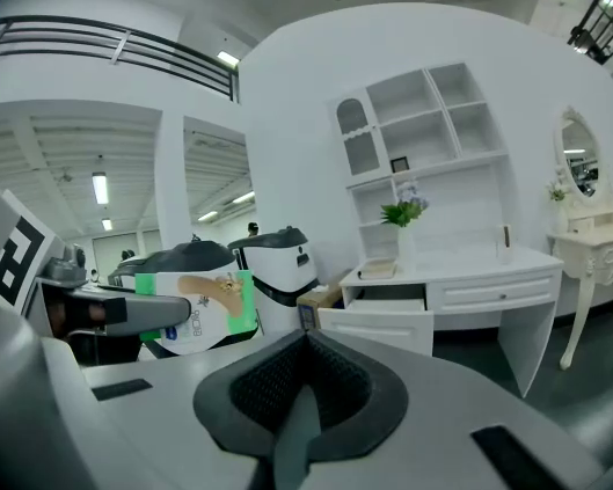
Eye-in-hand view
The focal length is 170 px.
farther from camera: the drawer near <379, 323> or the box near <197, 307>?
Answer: drawer
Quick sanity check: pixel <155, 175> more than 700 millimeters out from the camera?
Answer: Yes.
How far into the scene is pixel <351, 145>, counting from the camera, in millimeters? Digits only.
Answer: 1001
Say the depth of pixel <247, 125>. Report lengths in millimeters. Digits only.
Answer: 1773
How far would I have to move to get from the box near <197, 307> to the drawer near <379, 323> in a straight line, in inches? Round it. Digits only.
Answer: 21
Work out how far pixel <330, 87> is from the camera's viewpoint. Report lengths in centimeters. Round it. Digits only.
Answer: 120
